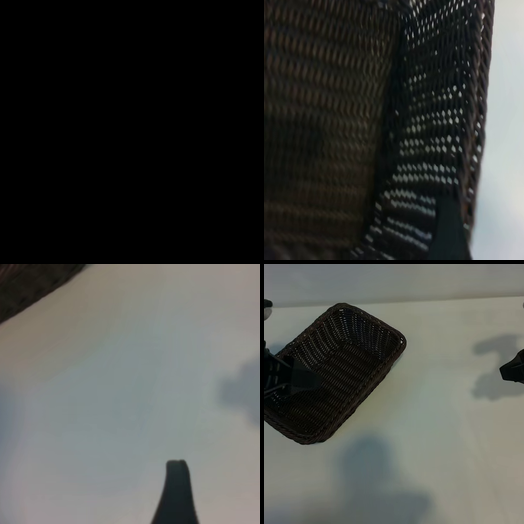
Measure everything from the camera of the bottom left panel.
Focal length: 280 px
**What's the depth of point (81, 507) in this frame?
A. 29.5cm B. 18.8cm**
A

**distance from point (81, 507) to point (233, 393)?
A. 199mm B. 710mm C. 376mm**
A

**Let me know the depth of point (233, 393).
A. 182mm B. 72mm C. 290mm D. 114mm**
C

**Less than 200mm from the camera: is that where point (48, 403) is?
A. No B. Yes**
A

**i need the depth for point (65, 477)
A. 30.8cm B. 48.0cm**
A

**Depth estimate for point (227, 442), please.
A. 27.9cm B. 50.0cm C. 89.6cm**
A

